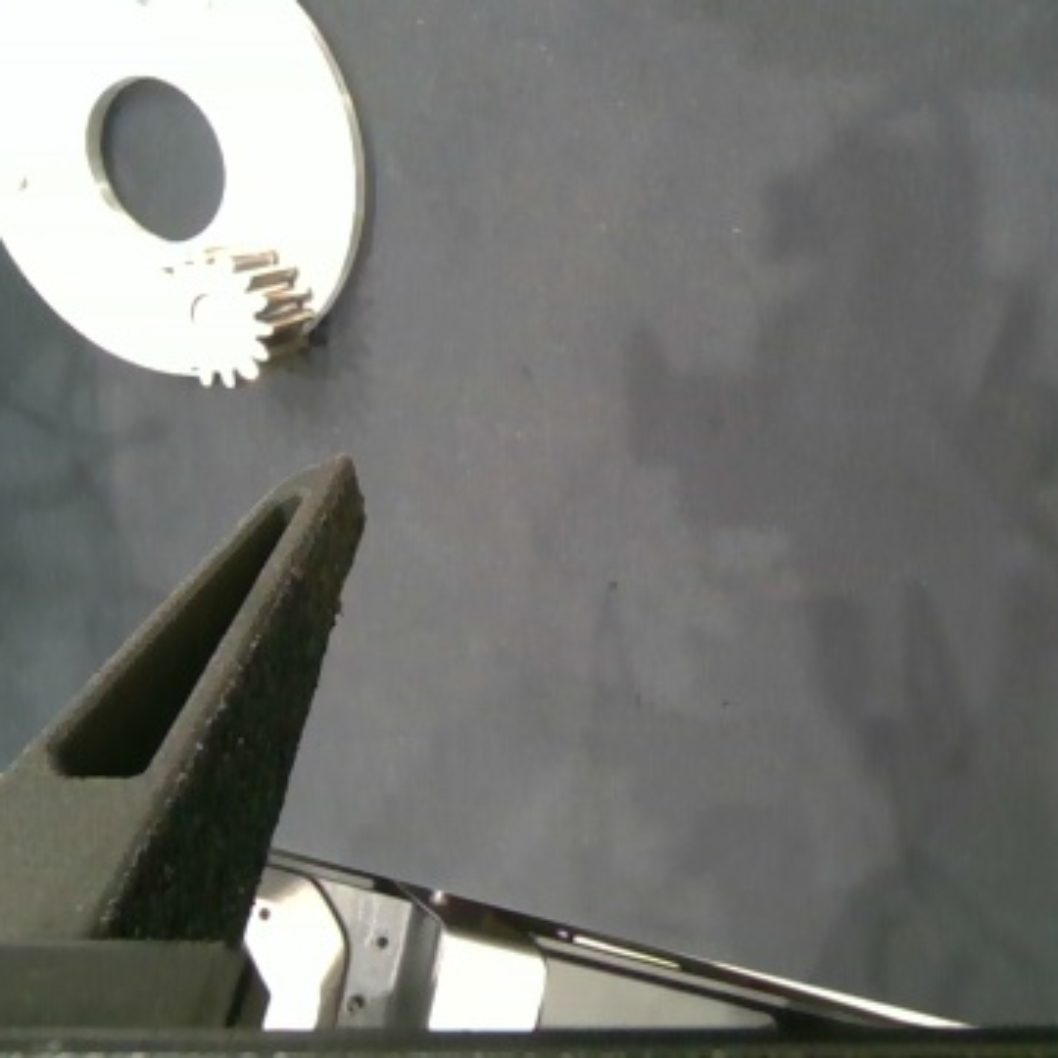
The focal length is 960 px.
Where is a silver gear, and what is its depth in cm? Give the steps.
Location: (251, 304)
Opposite edges: (234, 251), (259, 369)
Size in pixels = sqrt((259 - 234)^2 + (369 - 251)^2) = 121 px
Actual size: about 3.6 cm
Distance from the camera = focal length * actual size / size in pixels = 960 * 3.6 / 121 = 28.6 cm
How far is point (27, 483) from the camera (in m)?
0.368
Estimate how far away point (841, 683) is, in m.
0.326
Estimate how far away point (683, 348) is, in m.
0.297
